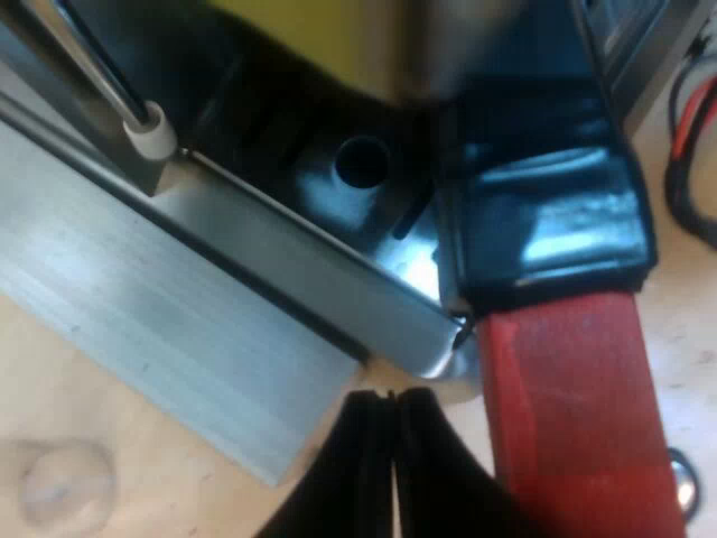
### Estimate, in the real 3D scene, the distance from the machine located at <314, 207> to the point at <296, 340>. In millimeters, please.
Approx. 45 mm

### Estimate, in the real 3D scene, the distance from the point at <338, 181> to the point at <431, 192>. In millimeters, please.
Approx. 32 mm

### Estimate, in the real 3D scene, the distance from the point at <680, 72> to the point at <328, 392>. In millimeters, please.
Approx. 206 mm

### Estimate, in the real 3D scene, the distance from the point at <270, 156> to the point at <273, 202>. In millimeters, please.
Approx. 17 mm

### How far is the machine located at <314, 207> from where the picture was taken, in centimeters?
Approx. 23.0 cm

